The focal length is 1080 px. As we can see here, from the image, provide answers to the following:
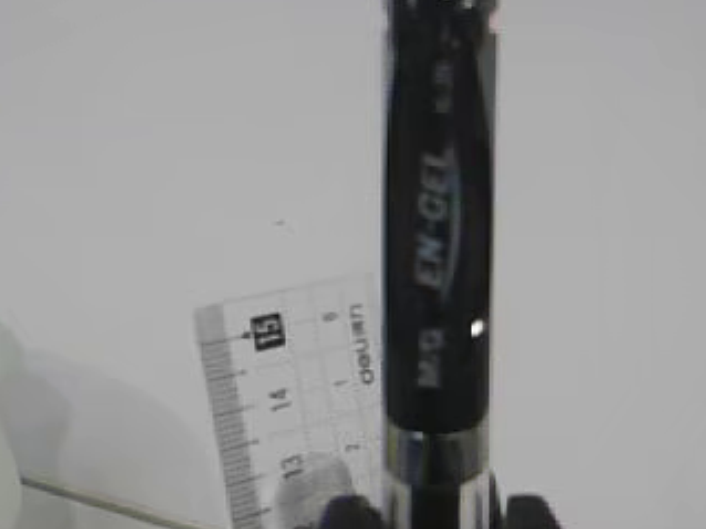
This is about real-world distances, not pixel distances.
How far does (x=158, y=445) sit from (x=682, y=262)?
8.55 inches

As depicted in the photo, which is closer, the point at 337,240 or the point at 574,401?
the point at 574,401

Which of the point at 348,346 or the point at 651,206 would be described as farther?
the point at 651,206

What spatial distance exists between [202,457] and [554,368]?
123 mm

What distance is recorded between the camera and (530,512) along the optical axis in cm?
10.9

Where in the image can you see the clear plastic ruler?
[286,430]

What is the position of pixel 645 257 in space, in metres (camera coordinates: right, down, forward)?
(0.118, -0.003, 0.432)

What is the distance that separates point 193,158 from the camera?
52.5 cm

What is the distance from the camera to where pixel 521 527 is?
0.344 ft

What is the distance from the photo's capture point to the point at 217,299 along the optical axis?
41.9 cm

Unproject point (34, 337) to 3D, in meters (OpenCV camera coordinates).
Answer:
(-0.114, 0.027, 0.403)

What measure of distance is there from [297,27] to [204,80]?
94 millimetres

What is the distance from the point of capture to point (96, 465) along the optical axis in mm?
341

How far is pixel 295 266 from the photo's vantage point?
0.436 meters

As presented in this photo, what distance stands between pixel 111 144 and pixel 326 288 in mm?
403

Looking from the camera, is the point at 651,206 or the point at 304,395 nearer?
the point at 304,395

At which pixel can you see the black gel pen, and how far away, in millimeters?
(439, 231), 101 millimeters

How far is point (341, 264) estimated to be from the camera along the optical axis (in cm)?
43.6

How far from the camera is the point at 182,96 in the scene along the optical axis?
58.8 centimetres
